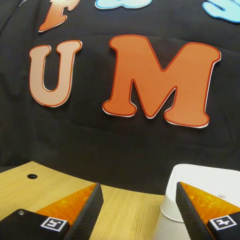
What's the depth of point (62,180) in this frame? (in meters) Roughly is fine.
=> 0.64 meters.
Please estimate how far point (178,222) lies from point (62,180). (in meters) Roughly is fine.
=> 0.61 meters.
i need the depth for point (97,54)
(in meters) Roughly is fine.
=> 0.46 meters.
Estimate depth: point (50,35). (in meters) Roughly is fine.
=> 0.50 meters.
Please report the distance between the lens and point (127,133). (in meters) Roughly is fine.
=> 0.51 meters.
